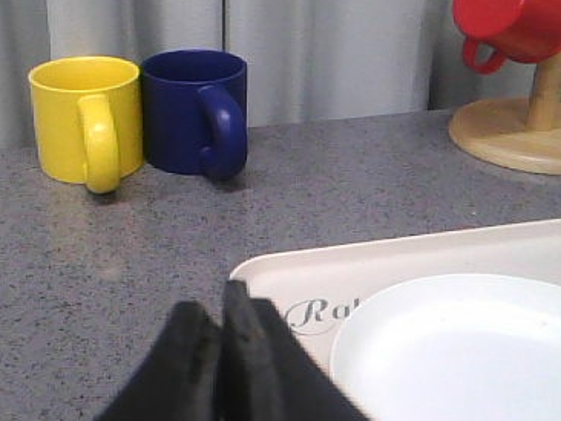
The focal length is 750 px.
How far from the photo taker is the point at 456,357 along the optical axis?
16.60 inches

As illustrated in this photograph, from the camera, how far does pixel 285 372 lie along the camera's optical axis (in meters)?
0.094

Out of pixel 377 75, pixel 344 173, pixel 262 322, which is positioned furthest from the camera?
pixel 377 75

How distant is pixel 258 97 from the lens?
69.4 cm

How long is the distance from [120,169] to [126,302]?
0.139 meters

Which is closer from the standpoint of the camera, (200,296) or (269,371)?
(269,371)

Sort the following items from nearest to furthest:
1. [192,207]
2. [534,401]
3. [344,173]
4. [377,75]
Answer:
[534,401] < [192,207] < [344,173] < [377,75]

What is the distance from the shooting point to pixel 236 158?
576mm

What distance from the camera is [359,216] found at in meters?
0.562

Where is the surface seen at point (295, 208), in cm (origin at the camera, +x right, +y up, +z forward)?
(1.1, 0.1, 57.0)

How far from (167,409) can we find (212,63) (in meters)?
0.585

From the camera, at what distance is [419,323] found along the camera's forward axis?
1.445 feet

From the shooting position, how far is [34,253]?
50.7 centimetres

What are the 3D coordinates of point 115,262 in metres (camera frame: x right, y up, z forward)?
(-0.110, -0.035, 0.499)

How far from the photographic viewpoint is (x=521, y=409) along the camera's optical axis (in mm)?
389

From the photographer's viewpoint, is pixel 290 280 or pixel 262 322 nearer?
pixel 262 322

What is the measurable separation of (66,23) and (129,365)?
335 millimetres

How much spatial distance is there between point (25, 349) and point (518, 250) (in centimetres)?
32.2

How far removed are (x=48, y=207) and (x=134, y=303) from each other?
14.9 cm

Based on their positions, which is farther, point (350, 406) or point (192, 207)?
point (192, 207)

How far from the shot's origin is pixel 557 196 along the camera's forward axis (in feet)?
1.940

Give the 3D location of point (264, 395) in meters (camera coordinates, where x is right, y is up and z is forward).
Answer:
(-0.002, -0.022, 0.089)

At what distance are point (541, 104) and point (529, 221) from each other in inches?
6.06
